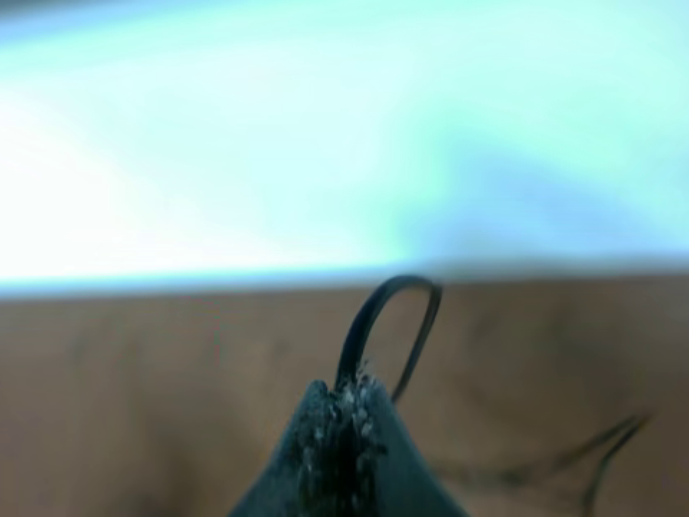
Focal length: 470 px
What depth would a depth sensor at the camera report for the point at (204,253)?
[1] 40.3 cm
[2] 59.9 cm
Answer: [2]
What distance separates the point at (25,140) from the point at (204,253)?
[1] 2.3 cm
[2] 10.6 cm
[3] 22.9 cm
[4] 4.9 cm
Answer: [3]
Which of the point at (557,121) and the point at (389,206) is at the greater distance from the camera?
[1] the point at (557,121)
[2] the point at (389,206)
Answer: [2]
